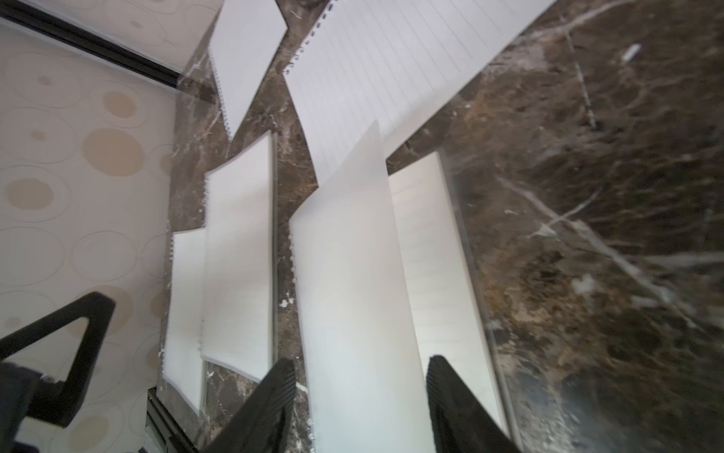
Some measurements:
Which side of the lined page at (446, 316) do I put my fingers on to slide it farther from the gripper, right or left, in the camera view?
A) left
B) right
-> A)
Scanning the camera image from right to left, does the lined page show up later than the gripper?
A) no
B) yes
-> A)
